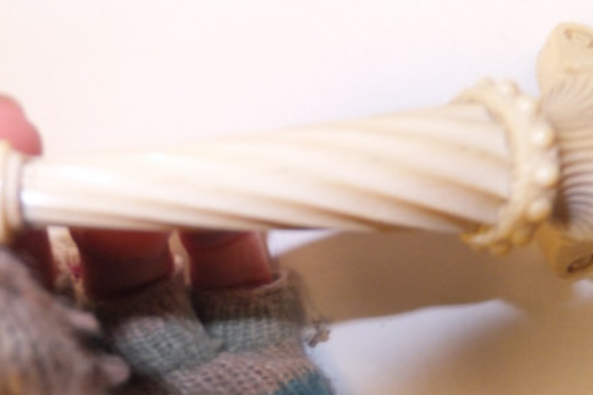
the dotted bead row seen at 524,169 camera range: 16.7 centimeters
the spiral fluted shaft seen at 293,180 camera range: 16.3 centimeters
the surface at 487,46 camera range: 22.4 centimeters
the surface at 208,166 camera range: 16.3 centimeters
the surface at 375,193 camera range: 16.4 centimeters
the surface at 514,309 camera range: 24.0 centimeters
